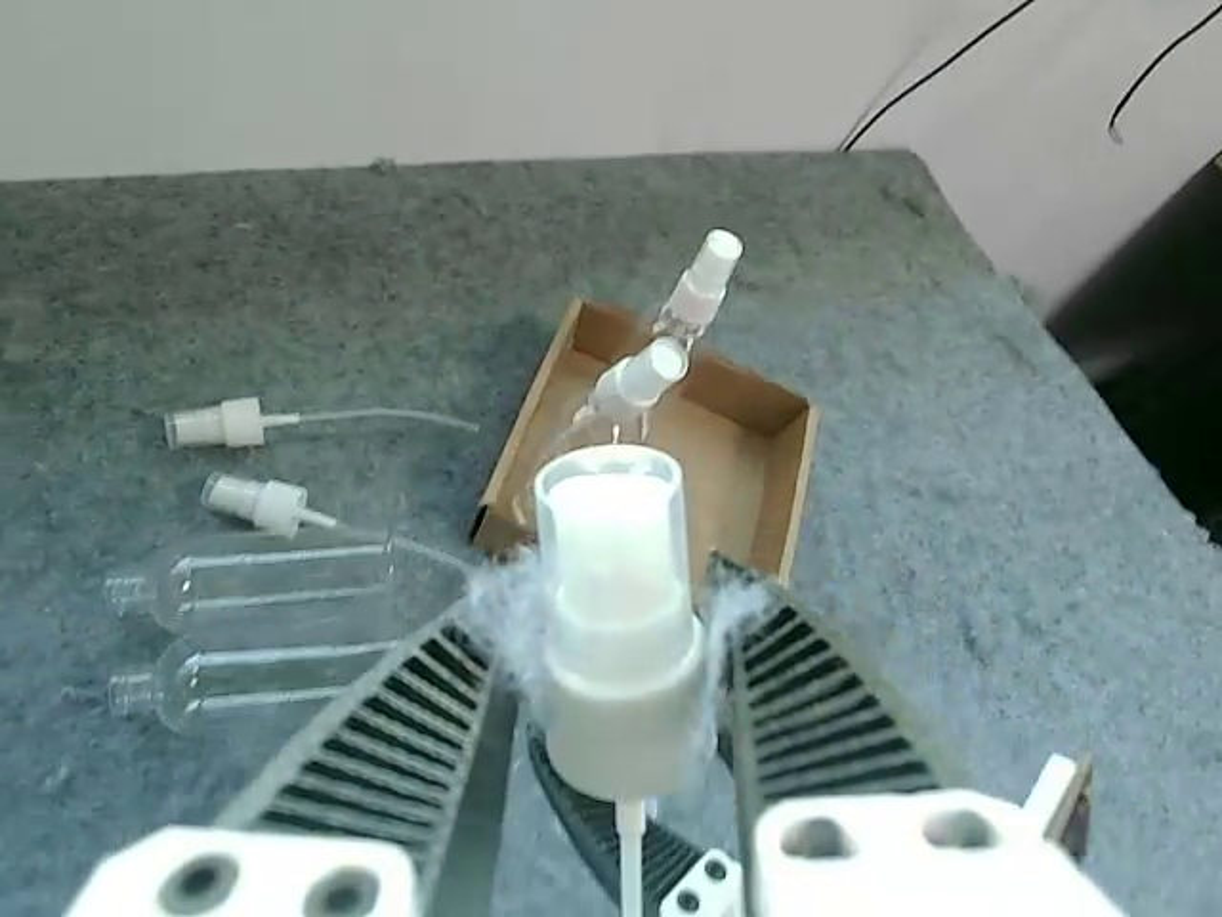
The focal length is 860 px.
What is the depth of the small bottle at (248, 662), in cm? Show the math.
Physical span ≈ 3.5 cm
Endpoints: (241, 629), (258, 707)
Apparent span = √((258 − 241)² + (707 − 629)²) = 80 px
Depth = focal length × physical span ÷ apparent span = 860 × 3.5 ÷ 80 = 37.6 cm
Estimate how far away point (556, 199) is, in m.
0.580
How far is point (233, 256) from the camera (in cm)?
47.6
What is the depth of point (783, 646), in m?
0.110
